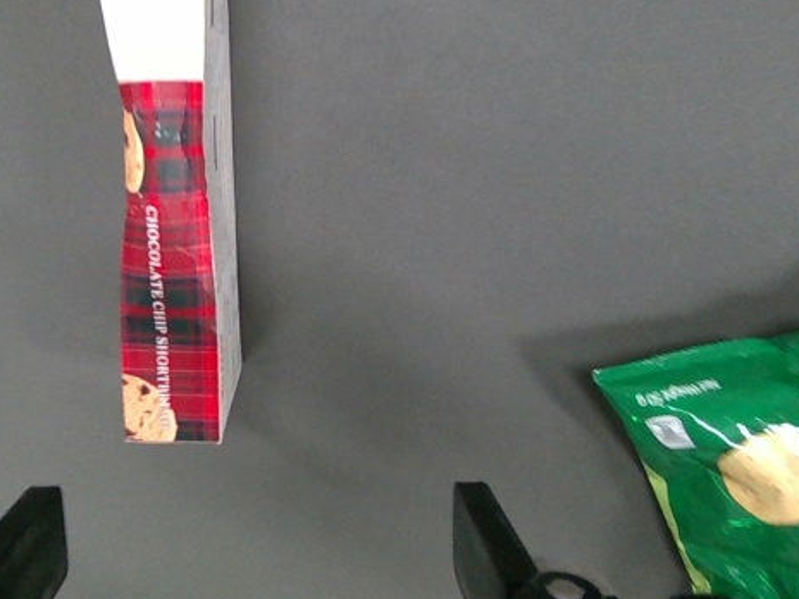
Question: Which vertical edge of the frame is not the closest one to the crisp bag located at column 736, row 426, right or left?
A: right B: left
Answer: B

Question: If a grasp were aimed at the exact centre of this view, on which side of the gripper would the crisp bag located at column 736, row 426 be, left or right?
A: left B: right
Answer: B

